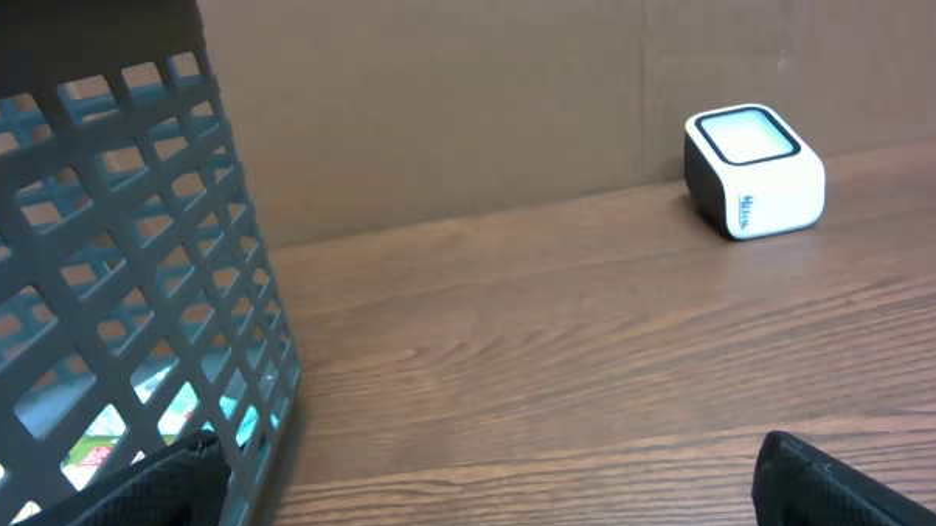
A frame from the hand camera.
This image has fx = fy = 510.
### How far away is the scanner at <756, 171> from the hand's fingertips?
44.1 centimeters

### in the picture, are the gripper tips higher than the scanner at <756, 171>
no

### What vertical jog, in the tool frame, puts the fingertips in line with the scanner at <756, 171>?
down 3.5 centimeters

